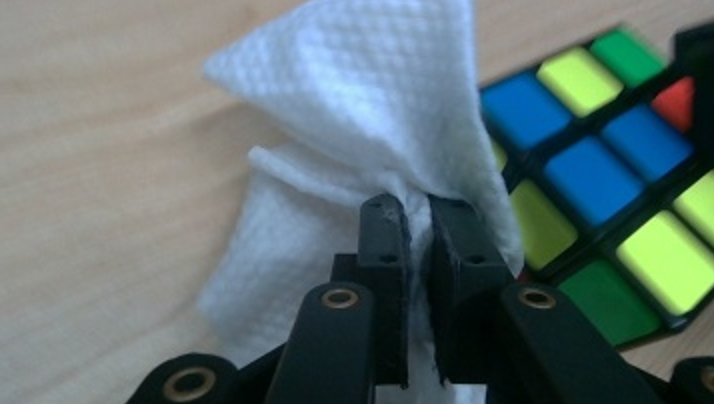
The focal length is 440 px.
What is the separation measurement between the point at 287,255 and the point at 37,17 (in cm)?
13.5

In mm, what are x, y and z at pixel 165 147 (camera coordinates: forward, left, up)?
(137, 59, 17)

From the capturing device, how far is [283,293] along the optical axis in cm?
10.2

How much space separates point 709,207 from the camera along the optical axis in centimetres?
7.9

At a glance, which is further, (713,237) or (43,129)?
(43,129)

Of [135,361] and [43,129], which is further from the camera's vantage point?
[43,129]

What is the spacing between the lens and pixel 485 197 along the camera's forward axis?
84mm

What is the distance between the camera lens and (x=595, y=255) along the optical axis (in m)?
0.074

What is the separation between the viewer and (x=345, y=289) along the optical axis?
2.66 inches

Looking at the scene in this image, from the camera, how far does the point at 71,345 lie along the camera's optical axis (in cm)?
10.5

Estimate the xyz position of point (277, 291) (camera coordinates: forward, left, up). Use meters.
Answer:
(0.101, 0.019, -0.021)

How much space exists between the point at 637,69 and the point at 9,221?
16.2 cm

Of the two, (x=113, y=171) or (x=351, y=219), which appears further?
(x=113, y=171)

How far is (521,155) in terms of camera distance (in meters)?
0.082

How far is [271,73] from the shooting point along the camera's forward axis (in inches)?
3.73

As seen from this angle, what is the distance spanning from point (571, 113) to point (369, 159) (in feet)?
0.139

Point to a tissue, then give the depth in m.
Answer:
[369,107], 0.091 m

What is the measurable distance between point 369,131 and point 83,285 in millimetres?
84
